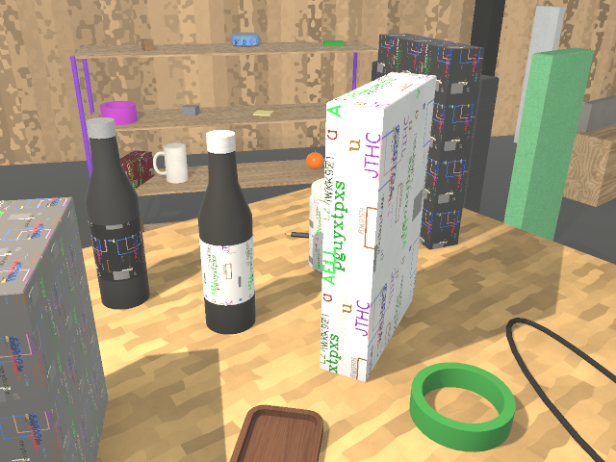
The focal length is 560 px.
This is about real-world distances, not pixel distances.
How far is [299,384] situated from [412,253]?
21.0cm

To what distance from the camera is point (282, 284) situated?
30.03 inches

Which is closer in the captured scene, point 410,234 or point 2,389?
point 2,389

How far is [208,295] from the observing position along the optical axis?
0.645m

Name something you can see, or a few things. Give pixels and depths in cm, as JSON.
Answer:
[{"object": "bottle", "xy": [226, 242], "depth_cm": 60.7}, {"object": "box", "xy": [372, 216], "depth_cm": 50.5}]

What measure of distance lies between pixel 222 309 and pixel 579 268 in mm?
521

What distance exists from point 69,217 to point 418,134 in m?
0.346

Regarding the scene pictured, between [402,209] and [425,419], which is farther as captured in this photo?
[402,209]

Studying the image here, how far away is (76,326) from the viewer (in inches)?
17.68

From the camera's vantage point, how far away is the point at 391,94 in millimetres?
515

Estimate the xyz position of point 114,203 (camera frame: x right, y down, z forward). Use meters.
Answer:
(-0.222, -0.031, 0.646)

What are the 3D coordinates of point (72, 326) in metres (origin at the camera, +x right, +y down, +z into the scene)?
(-0.183, 0.074, 0.437)

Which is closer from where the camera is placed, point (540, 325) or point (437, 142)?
point (540, 325)

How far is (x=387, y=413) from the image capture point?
1.780 ft

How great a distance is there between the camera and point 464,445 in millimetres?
497

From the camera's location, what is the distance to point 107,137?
2.061 feet

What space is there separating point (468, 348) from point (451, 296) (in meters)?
0.112

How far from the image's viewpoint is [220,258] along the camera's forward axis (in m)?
0.615
